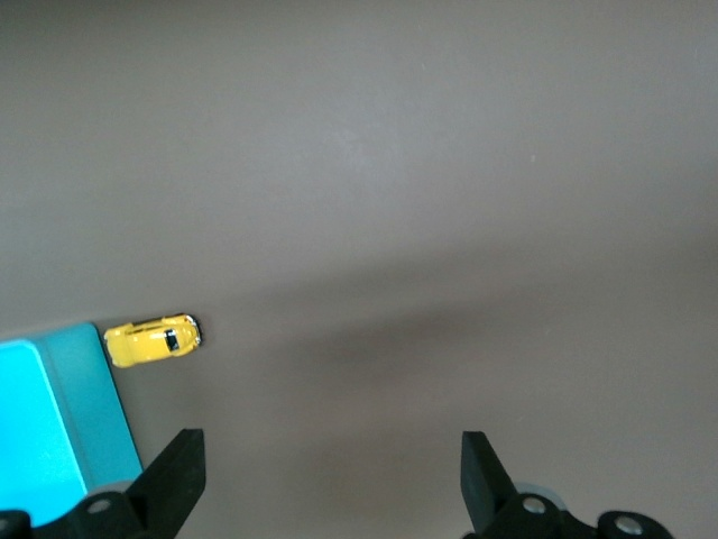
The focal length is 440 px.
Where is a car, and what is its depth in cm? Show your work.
Location: (153, 340)
Edge pixels: (107, 350), (200, 329)
Size in the image = √((200 - 107)² + (350 - 329)²) = 95 px
True size ≈ 10.9 cm
Depth = focal length · true size / size in the image = 440 · 10.9 / 95 = 50.5 cm
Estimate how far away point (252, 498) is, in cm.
55.1
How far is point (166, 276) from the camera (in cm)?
50.5
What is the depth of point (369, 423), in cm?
52.9
